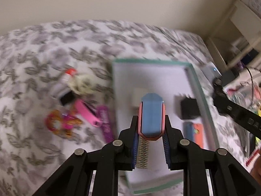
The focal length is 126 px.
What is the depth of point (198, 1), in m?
0.400
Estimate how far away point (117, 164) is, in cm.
6.5
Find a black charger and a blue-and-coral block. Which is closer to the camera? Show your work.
Black charger: pixel (188, 107), depth ≈ 28.0 cm
Blue-and-coral block: pixel (152, 116), depth ≈ 9.9 cm
Compare the depths: 9.9 < 28.0
Closer to the camera: blue-and-coral block
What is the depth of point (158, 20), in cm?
45.9
